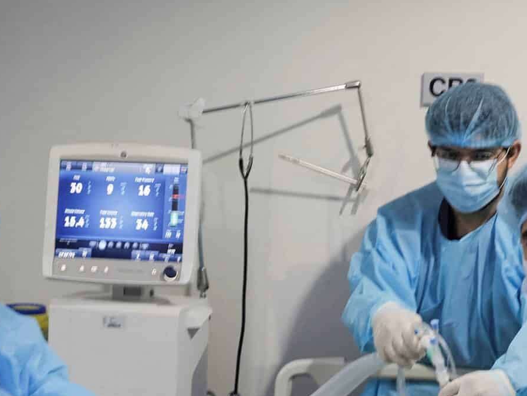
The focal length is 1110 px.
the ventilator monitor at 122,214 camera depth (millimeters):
2543
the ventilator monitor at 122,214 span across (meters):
0.349
